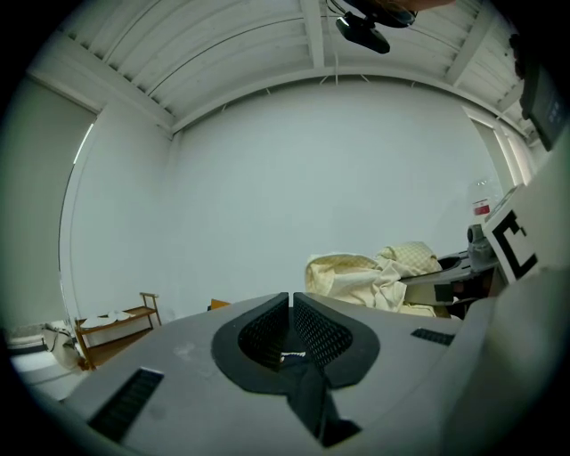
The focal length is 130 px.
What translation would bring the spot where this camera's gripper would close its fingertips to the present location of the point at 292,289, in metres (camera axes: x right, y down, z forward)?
(0.032, 0.383, 0.794)

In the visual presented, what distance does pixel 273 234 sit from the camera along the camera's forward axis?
3.158 ft

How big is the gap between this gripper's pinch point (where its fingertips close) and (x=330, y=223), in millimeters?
847

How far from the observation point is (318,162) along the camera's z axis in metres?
0.952

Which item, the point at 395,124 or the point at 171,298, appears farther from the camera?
the point at 171,298

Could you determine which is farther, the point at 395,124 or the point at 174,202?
the point at 174,202

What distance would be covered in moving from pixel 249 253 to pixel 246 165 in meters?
0.732

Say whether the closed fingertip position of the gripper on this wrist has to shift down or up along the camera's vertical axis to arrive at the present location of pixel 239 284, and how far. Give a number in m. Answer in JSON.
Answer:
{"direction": "down", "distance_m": 0.397}

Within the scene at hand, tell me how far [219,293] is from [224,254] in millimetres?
353

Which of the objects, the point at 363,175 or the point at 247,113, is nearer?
the point at 363,175

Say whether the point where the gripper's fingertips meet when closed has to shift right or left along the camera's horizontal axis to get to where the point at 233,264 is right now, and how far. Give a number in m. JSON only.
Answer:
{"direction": "left", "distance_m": 0.427}

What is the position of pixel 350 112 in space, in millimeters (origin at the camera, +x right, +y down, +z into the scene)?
(575, -1042, 929)

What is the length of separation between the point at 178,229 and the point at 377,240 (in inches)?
68.56

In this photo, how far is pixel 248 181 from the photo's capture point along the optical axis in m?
1.038

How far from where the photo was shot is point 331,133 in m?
0.950

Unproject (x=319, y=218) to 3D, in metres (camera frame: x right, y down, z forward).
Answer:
(0.225, -0.062, 0.917)

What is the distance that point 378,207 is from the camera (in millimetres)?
847

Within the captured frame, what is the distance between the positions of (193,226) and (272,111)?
133.1 cm

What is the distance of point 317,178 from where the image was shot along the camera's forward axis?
944 mm

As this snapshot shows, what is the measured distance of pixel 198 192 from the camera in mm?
1127

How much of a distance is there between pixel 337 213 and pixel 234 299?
3.422 ft

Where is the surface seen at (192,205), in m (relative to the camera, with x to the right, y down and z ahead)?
(-0.898, -0.213, 1.125)

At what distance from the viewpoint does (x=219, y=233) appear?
1.045 meters

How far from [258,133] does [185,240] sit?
1.215m

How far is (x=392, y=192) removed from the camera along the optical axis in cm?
83.4
